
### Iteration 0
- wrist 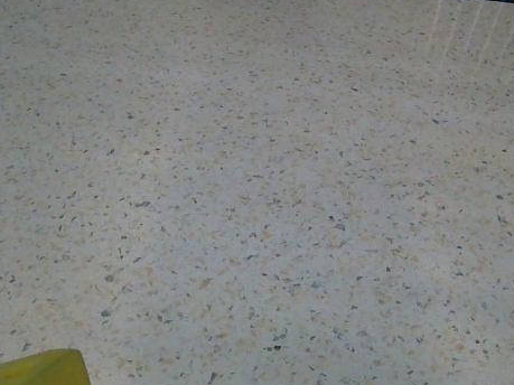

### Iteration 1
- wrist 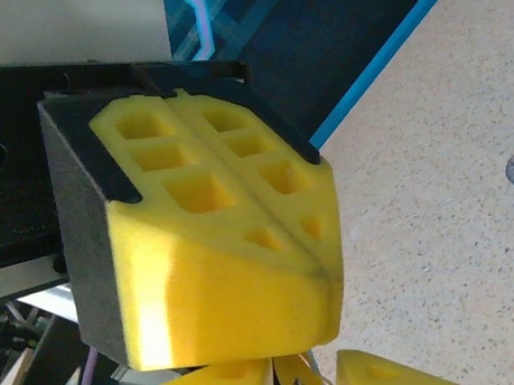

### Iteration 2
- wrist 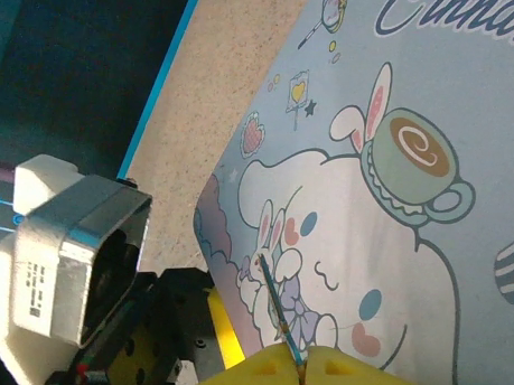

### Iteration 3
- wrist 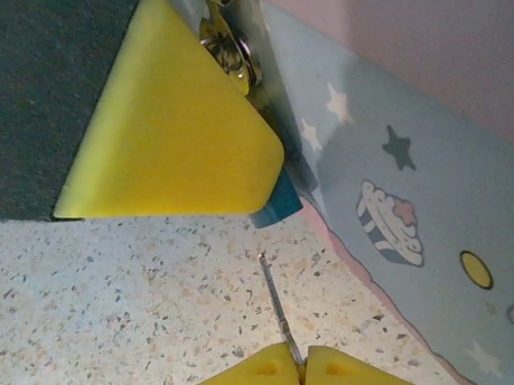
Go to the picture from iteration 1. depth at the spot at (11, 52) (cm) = 11.4
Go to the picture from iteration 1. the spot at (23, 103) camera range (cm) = 10.7
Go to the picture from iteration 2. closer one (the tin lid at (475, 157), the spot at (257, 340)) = tin lid at (475, 157)
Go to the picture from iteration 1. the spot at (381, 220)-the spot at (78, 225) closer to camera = spot at (78, 225)
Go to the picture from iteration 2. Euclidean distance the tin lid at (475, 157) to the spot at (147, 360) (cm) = 15.0
